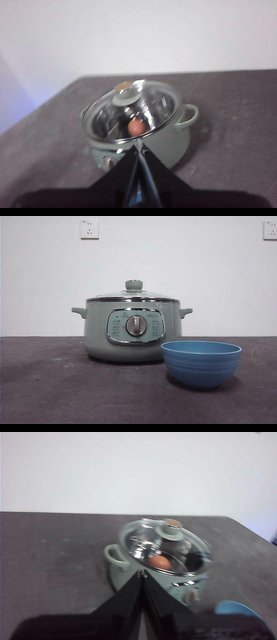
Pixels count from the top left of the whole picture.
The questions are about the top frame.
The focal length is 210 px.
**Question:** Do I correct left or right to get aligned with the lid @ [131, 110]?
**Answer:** left

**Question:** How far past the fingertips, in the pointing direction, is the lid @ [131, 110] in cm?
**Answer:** 40.7

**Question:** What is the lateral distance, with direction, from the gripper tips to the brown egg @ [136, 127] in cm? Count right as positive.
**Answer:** -0.6

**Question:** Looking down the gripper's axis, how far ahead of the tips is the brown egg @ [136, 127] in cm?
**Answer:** 33.3

